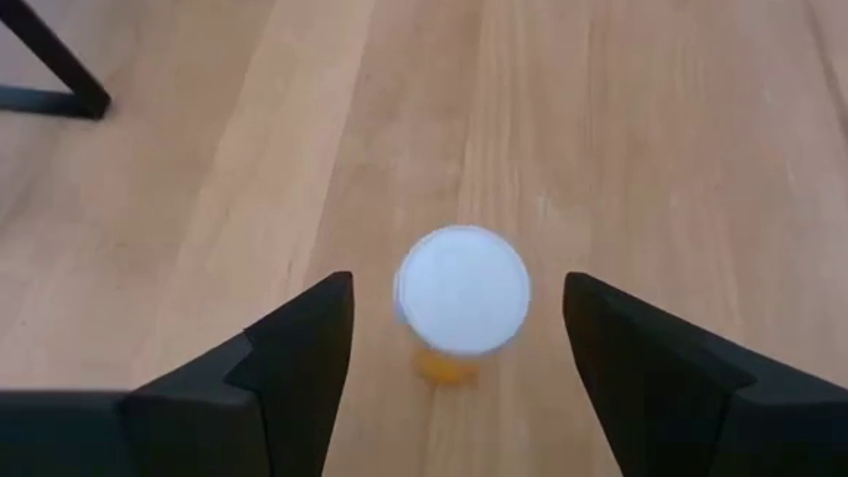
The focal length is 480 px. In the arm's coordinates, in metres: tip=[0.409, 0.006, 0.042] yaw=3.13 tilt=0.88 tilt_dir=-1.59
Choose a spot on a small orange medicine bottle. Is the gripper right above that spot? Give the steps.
Small orange medicine bottle: pixel (462, 291)
Where the gripper would land: (457, 300)
Gap right in the picture ≈ -0.001 m
Gap up in the picture ≈ -0.005 m
Picture right, in the arm's axes = (cos(yaw), sin(yaw)) = (cos(3.13), sin(3.13)) = (-1.000, 0.012)
Picture up, in the arm's axes = (-sin(yaw), cos(yaw)) = (-0.012, -1.000)
Move = gap right × picture right + gap up × picture up = -0.001 × (-1.000, 0.012) + (-0.005) × (-0.012, -1.000) = (0.001, 0.005) m
Target = tip + move = (0.409, 0.006) + (0.001, 0.005) = (0.410, 0.011) m
Distance to move = √(0.001² + 0.005²) = 0.005 m
Lined up (within 0.02 m)? 0.005 < 0.02, so yes
